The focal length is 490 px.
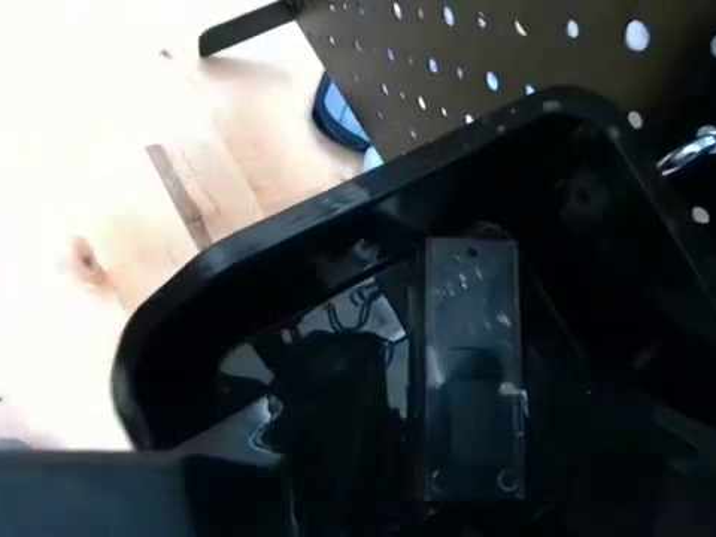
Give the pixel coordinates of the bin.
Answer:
(369, 299)

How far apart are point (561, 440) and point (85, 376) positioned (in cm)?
22.9

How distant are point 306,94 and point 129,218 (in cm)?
14.9

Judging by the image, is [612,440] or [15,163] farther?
[15,163]

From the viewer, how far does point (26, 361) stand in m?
0.234

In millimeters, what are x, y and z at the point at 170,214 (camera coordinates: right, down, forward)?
(-105, -31, 281)

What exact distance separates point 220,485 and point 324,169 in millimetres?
298

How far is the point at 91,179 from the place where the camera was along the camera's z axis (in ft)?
0.901

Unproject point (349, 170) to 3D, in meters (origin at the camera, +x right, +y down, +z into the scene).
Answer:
(-0.005, -0.067, 0.332)

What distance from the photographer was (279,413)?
0.068 metres

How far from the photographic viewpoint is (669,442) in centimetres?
5.8

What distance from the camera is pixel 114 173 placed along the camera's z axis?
0.280 m

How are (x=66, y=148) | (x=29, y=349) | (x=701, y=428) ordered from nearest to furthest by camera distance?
(x=701, y=428) → (x=29, y=349) → (x=66, y=148)

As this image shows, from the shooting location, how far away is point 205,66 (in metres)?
0.324

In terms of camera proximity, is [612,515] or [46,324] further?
[46,324]

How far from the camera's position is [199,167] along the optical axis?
0.297 meters

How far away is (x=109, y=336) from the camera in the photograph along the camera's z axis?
0.248 meters
